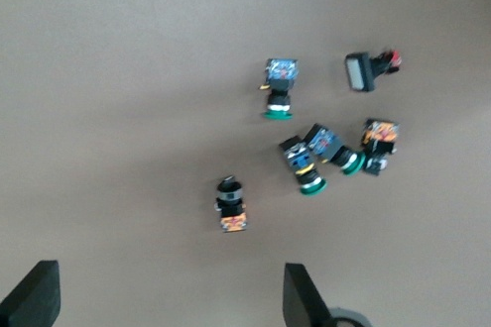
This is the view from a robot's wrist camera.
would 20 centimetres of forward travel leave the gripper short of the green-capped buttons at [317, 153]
Yes.
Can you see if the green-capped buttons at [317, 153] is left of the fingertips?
No.
